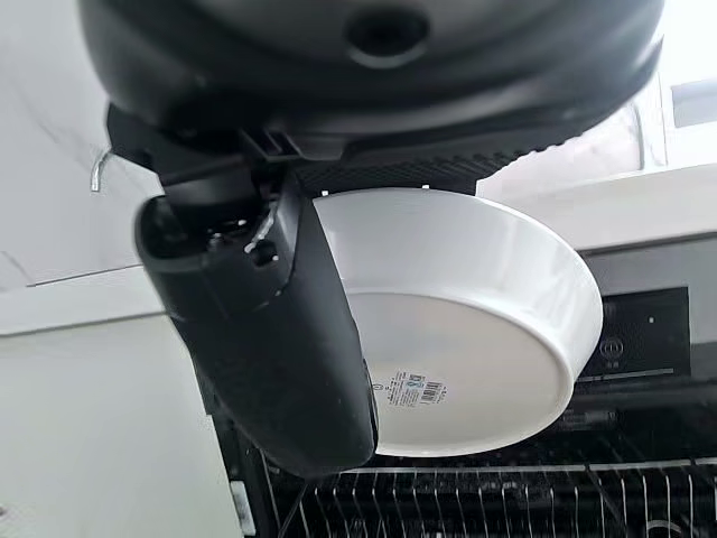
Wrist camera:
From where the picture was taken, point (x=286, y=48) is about 3.9 cm away.
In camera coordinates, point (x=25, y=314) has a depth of 29.6 cm.
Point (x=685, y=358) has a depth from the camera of 21.5 cm.
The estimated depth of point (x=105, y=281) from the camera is 27.3 cm.
